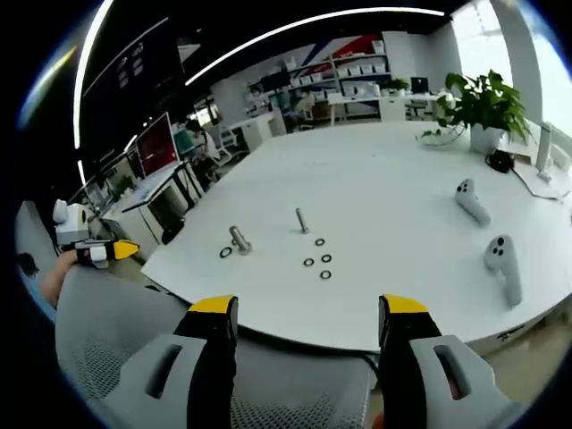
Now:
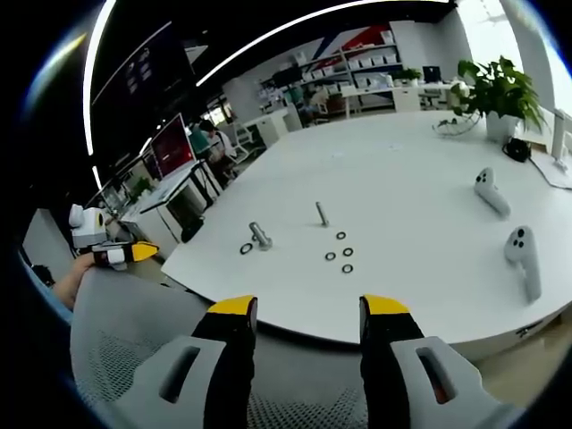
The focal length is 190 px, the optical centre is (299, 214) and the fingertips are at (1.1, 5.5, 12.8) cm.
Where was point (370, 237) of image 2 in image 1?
[348, 243]
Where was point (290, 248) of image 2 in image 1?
[270, 253]
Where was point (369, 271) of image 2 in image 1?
[347, 276]
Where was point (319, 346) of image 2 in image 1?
[299, 350]
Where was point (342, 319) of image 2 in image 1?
[322, 324]
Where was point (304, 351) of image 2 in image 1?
[284, 355]
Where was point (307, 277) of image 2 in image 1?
[286, 282]
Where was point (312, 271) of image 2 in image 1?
[290, 276]
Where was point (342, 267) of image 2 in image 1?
[320, 273]
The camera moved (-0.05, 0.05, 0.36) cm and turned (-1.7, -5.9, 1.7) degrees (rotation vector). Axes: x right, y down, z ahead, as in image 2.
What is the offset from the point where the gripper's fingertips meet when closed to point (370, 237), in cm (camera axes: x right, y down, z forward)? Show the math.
Match in image 1: (348, 243)
Lens distortion: small
Without the rotation = (348, 243) rotated by (1.7, 5.9, -1.7) degrees = (370, 236)
Disparity in y = 236 - 237 = -1 px, too small to triangulate
Estimated depth ~ 33.5 cm
Right of the camera ~ 13.2 cm
Down from the camera ~ 4.3 cm
From the fingertips = (right, down, depth) - fingertips = (13.2, 4.3, 33.5) - (1.1, 5.5, 12.8) = (12.1, -1.2, 20.7) cm
Between the fingers? no
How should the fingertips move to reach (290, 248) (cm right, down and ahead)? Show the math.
Match in image 1: (270, 253)
Lens distortion: small
Without the rotation = (270, 253) rotated by (1.7, 5.9, -1.7) degrees = (291, 247)
Disparity in x = 291 - 290 = 1 px, too small to triangulate
Estimated depth ~ 38.8 cm
Right of the camera ~ -1.8 cm
Down from the camera ~ 7.2 cm
From the fingertips = (right, down, depth) - fingertips = (-1.8, 7.2, 38.8) - (1.1, 5.5, 12.8) = (-2.9, 1.7, 26.0) cm
Between the fingers? no
